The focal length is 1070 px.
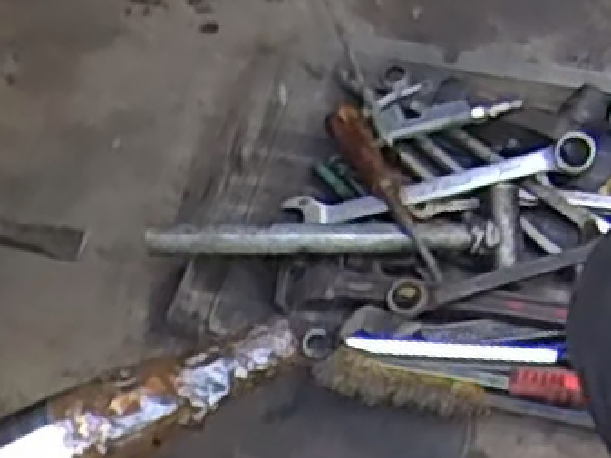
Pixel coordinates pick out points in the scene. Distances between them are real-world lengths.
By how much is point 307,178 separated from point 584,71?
0.273m

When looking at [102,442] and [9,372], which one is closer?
[102,442]

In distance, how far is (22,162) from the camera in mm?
1043

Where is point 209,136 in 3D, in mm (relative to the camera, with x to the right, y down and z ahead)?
(-89, -88, 1027)

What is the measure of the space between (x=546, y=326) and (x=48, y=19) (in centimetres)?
61.9

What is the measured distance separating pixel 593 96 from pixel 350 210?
0.238m

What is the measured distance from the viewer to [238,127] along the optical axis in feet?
3.141

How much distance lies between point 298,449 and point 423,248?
18.8cm

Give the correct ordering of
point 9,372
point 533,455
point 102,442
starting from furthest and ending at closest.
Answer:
point 9,372 > point 533,455 > point 102,442

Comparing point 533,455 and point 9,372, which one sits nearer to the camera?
point 533,455

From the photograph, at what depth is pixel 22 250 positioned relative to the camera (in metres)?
0.998

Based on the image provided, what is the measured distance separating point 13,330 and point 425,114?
0.399m

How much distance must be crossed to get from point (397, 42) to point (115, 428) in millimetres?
631

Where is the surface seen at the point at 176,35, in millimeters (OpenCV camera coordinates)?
(-125, -192, 1074)

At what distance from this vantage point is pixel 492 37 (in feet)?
3.323

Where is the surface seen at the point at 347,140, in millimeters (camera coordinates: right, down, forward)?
(37, -78, 938)

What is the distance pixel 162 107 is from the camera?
3.443 feet

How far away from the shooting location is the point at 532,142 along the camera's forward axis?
0.922 meters

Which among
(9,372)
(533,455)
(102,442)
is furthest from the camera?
(9,372)

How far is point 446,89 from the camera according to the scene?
95.4 cm

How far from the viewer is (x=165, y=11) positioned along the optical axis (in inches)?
43.03

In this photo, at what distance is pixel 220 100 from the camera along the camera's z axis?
1049mm
